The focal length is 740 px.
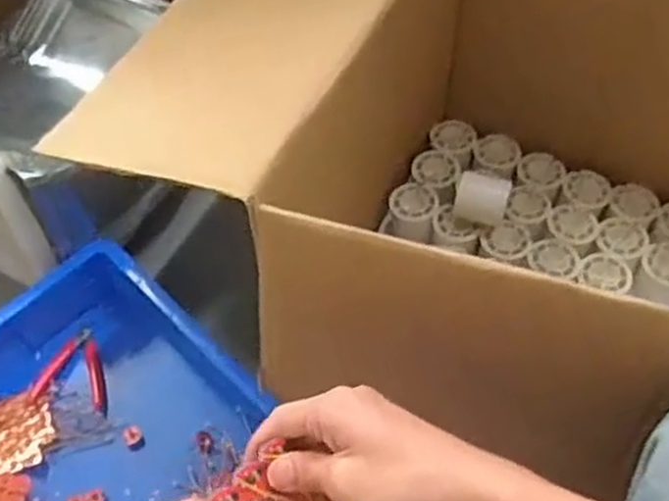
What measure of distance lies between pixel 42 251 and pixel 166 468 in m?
0.302

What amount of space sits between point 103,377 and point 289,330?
17.49 inches

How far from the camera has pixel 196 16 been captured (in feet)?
2.075

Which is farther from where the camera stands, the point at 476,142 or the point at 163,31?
the point at 476,142

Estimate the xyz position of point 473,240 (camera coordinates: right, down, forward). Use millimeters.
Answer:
(154, -11, 821)

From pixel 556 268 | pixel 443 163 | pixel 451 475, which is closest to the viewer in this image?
pixel 451 475

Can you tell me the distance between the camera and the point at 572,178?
87.0cm

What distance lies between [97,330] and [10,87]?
31.9 centimetres

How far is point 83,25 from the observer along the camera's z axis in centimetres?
98.7

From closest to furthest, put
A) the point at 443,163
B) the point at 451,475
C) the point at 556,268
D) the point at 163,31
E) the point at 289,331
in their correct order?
the point at 451,475, the point at 289,331, the point at 163,31, the point at 556,268, the point at 443,163

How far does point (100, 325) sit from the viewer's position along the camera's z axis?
0.935 metres

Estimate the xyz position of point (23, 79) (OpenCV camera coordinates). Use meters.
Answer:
(-0.389, -0.214, 0.936)

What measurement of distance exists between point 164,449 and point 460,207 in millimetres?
442

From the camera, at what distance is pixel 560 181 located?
2.850 ft

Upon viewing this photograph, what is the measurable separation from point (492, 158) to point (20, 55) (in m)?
0.622

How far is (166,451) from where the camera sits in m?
0.871

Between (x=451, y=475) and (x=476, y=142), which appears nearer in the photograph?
(x=451, y=475)

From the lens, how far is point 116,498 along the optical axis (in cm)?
82.6

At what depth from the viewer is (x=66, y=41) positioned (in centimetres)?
97.5

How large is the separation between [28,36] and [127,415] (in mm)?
515

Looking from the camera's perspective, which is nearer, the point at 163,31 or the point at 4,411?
the point at 163,31

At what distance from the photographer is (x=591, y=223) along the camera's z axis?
0.840m

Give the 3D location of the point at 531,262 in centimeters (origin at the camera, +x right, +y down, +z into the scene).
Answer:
(21.3, 1.3, 79.8)
